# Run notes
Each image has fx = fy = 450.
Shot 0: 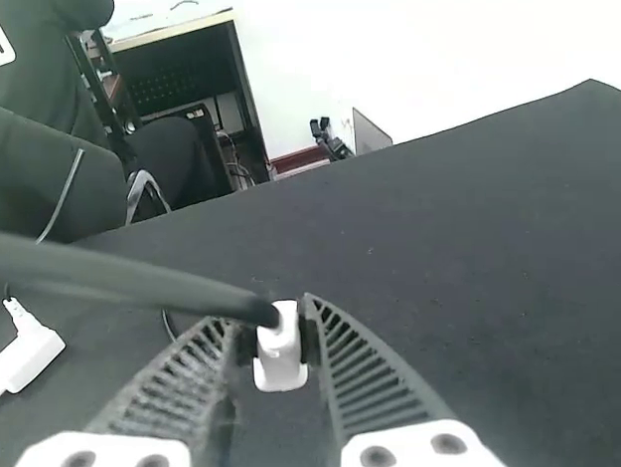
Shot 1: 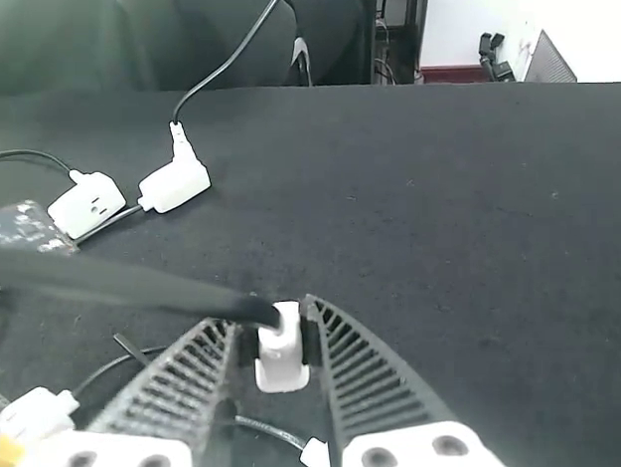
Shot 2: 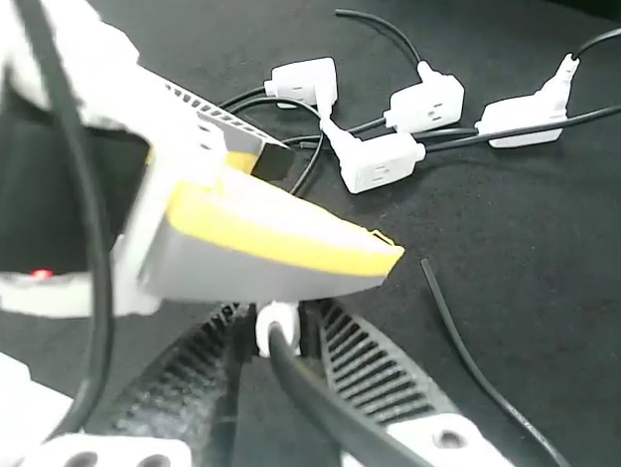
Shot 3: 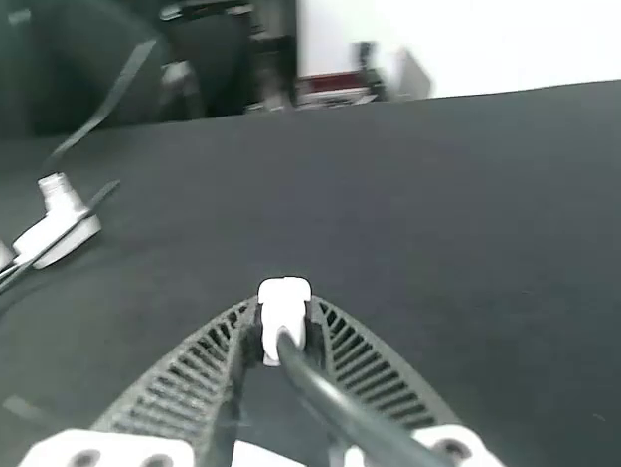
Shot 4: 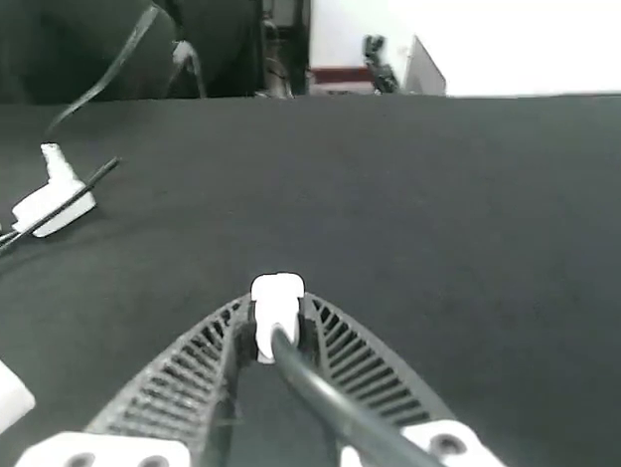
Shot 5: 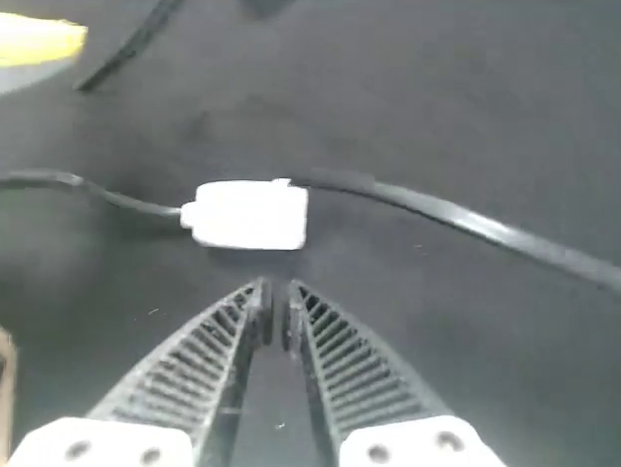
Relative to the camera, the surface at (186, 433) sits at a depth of 0.080 metres.
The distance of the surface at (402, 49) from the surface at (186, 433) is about 0.218 metres.
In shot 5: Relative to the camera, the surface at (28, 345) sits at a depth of 0.213 metres.
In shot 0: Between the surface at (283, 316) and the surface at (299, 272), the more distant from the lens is the surface at (299, 272).
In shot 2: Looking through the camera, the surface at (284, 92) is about 0.352 metres away.
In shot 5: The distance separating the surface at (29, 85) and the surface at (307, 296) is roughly 0.209 metres.
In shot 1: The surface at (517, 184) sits 0.321 metres from the camera.
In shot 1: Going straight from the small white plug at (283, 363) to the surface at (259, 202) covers 0.227 metres.
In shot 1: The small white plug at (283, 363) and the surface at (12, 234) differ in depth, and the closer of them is the small white plug at (283, 363).
